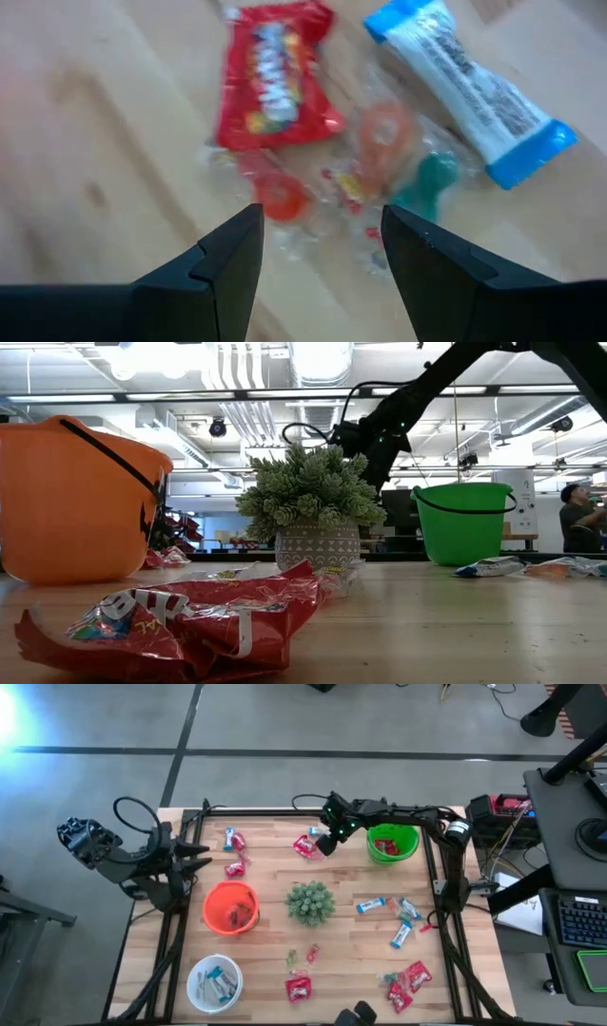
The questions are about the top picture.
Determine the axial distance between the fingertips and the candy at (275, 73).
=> Estimated 57 mm.
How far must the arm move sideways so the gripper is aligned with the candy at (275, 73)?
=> Best guess: 23 mm left.
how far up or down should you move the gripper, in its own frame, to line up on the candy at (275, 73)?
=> It's 46 mm up.
